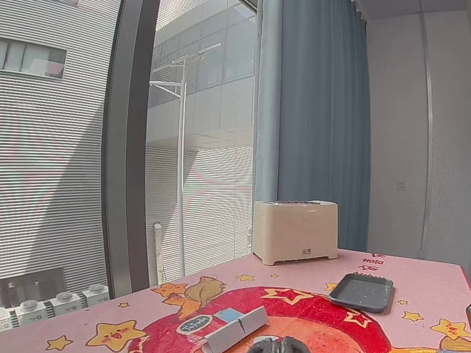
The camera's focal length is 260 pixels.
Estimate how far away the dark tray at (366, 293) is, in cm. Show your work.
Actual span ≈ 11.2 cm
Edges: (335, 287), (391, 298)
Span in pixels = √((391 − 335)² + (298 − 287)²) = 57 px
Distance = focal length × actual span ÷ span in pixels = 260 × 11.2 ÷ 57 = 51.1 cm
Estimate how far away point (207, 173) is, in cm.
116.3
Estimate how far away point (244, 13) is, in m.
1.23
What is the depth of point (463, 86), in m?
2.05
